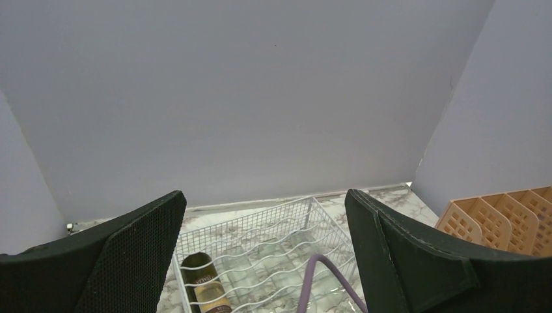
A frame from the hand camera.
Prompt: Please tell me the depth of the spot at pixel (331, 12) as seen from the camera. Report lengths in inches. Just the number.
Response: 26.5

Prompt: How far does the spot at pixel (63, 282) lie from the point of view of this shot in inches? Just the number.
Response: 2.5

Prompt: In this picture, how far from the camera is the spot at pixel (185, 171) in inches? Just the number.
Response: 31.6

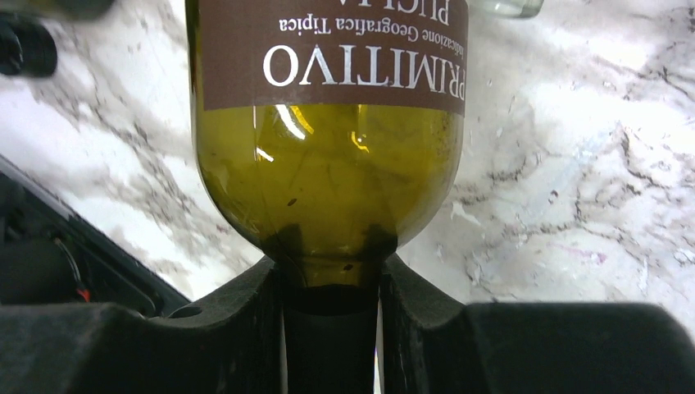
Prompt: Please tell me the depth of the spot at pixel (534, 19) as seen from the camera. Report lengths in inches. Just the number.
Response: 6.1

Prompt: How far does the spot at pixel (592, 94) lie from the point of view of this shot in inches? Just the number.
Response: 6.1

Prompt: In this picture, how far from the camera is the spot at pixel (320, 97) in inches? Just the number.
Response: 3.2

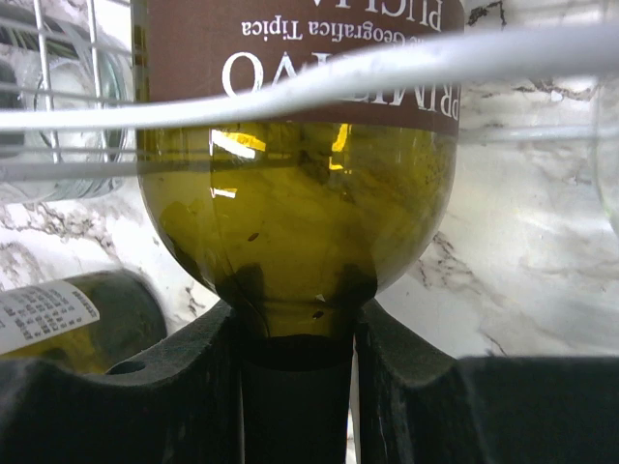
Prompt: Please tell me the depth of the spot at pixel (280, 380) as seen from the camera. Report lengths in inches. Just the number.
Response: 4.0

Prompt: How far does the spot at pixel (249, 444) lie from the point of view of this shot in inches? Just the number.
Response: 4.3

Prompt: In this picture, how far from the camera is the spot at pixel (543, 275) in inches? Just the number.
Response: 5.6

